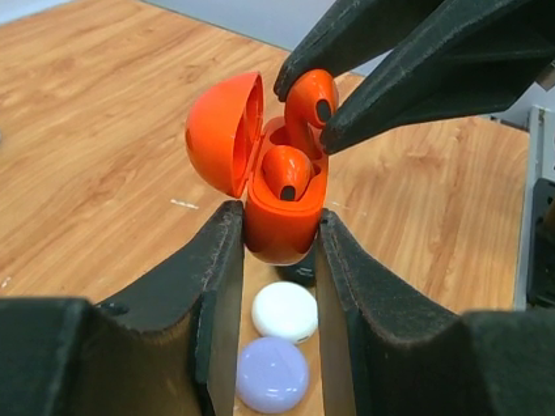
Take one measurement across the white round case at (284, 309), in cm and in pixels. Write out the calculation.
Physical size ≈ 4.4 cm
Opposite edges: (284, 281), (284, 339)
Size in pixels = 339 − 281 = 58 px
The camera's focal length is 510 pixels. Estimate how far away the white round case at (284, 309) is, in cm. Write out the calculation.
Distance from the camera = focal length × physical size ÷ size in pixels = 510 × 4.4 ÷ 58 = 38.7 cm
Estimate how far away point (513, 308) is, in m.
0.43
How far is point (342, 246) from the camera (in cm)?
10.8
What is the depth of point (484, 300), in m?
0.43
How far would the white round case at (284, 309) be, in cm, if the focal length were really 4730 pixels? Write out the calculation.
Distance from the camera = focal length × physical size ÷ size in pixels = 4730 × 4.4 ÷ 58 = 358.8 cm
